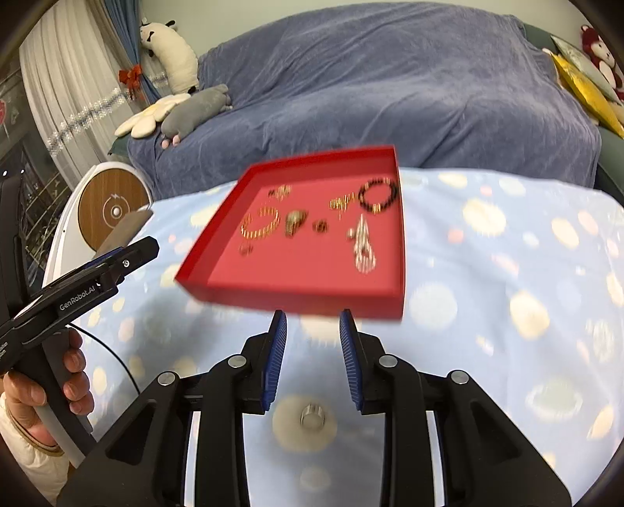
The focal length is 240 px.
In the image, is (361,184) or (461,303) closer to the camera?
(461,303)

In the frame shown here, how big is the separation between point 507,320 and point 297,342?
0.196 metres

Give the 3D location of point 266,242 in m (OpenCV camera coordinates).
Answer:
(-0.060, -0.014, 0.312)

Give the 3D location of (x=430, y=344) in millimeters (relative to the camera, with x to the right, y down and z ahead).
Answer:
(100, 77, 175)

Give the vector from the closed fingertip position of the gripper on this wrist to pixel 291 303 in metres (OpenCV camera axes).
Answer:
(-0.019, 0.007, 0.076)

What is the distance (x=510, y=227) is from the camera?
22.1cm

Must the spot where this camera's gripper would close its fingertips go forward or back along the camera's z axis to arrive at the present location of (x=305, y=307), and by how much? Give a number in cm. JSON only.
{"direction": "forward", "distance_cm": 7.8}

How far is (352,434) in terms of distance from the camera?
0.468 feet

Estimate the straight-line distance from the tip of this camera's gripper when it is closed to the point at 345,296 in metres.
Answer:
0.053

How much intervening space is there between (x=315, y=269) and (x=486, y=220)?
0.221 meters

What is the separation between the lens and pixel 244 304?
0.765 feet

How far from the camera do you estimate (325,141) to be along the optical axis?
0.735 m

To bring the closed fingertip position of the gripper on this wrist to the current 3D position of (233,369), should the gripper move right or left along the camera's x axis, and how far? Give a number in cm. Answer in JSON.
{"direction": "left", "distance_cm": 2.8}

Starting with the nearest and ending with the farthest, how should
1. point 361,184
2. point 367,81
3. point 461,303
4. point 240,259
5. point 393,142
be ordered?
1. point 461,303
2. point 240,259
3. point 361,184
4. point 393,142
5. point 367,81

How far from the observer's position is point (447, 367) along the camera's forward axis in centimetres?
15.7

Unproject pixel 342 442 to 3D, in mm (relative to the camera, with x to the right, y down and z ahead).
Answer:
(23, 144, 140)

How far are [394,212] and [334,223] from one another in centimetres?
7.7

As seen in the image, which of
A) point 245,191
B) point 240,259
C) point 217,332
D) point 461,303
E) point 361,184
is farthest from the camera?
point 245,191

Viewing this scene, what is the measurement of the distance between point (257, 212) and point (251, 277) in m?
0.125

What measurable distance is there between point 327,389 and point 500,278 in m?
0.192

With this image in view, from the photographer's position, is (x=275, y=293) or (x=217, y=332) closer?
(x=275, y=293)

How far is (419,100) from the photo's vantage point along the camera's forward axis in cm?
59.5

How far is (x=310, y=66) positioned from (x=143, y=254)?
114.8 cm

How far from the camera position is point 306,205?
0.342 m

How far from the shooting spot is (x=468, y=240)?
8.84 inches

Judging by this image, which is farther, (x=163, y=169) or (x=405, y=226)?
(x=163, y=169)

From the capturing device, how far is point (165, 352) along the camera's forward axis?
23.0cm
